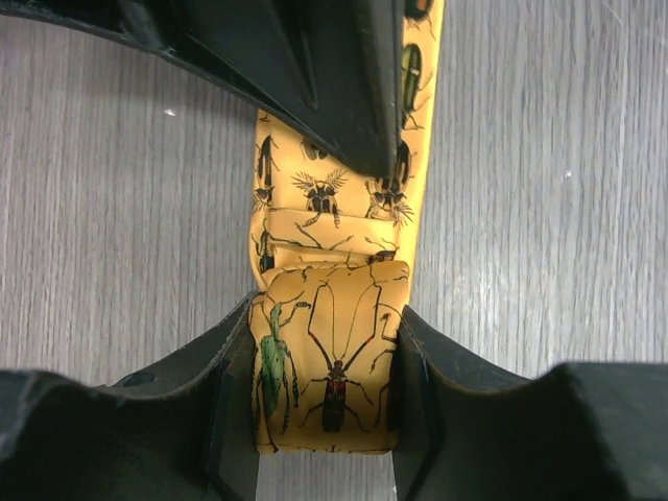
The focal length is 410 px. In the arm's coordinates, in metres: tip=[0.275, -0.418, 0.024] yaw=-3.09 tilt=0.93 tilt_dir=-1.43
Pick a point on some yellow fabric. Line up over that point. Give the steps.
Yellow fabric: pixel (335, 230)
Where the gripper would land: (325, 302)
Error right in the image ≈ 0.006 m
Error up in the image ≈ 0.024 m
Image right, in the arm's axes = (cos(yaw), sin(yaw)) = (cos(-3.09), sin(-3.09)) = (-0.999, -0.052)
Image up, in the arm's axes = (-sin(yaw), cos(yaw)) = (0.052, -0.999)
Move = error right · image right + error up · image up = 0.006 · (-0.999, -0.052) + 0.024 · (0.052, -0.999) = (-0.005, -0.024) m
New position = tip + move = (0.275, -0.418) + (-0.005, -0.024) = (0.270, -0.442) m
Length of the move = √((-0.005)² + (-0.024)²) = 0.025 m
Already lined up (within 0.02 m)? 0.025 ≥ 0.02, so no
